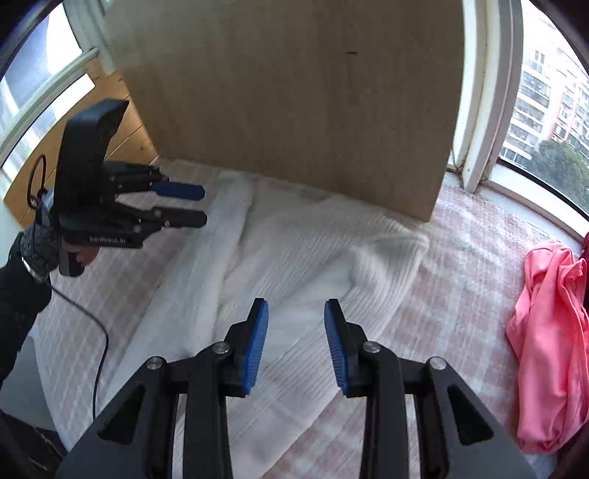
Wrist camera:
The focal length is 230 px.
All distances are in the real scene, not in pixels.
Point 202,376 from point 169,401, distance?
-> 19 millimetres.
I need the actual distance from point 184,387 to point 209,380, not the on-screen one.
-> 13 millimetres.
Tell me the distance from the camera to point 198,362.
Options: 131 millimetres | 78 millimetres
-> 78 millimetres
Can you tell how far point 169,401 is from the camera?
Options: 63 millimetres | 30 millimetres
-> 63 millimetres
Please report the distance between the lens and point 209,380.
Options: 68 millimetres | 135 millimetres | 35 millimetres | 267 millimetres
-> 68 millimetres
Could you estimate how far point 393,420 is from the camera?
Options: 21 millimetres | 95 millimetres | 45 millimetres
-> 45 millimetres
